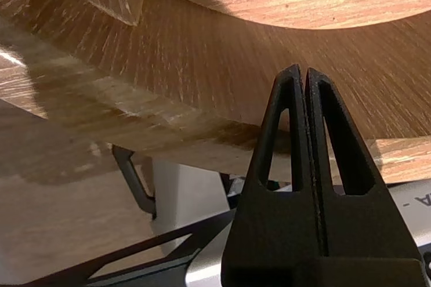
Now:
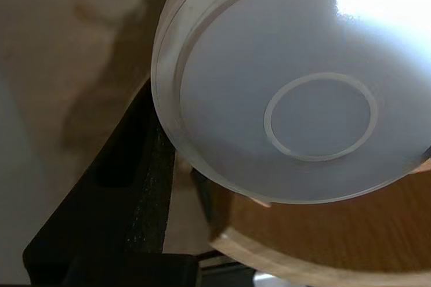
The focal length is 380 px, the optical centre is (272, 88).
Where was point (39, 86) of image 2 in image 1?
out of view
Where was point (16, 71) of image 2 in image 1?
out of view
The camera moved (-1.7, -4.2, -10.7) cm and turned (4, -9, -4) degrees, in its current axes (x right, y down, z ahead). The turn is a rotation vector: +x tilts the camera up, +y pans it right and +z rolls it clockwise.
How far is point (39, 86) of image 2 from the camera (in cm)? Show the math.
In image 1: out of view, so can't triangulate
Estimated depth: about 84.4 cm
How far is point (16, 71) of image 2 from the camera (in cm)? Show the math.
In image 1: out of view, so can't triangulate
Estimated depth: about 82.5 cm
